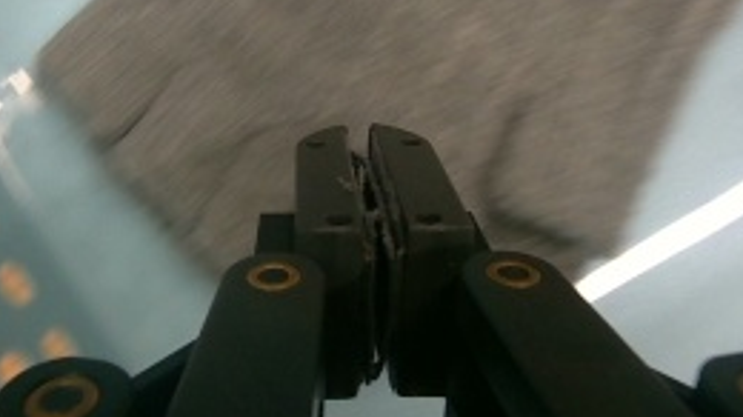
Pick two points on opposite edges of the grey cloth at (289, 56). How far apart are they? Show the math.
True span ≈ 14.6 cm
Edge pixels: (41, 55), (693, 60)
Span in pixels = √((693 - 41)² + (60 - 55)²) = 652 px
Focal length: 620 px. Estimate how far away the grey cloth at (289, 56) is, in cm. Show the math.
Distance from the camera = focal length · true span / span in pixels = 620 · 14.6 / 652 = 13.9 cm
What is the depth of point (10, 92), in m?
0.14
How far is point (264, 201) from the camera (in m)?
0.14
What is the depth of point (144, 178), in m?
0.14
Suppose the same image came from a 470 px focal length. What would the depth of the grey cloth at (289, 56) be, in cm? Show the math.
Distance from the camera = focal length · true span / span in pixels = 470 · 14.6 / 652 = 10.5 cm
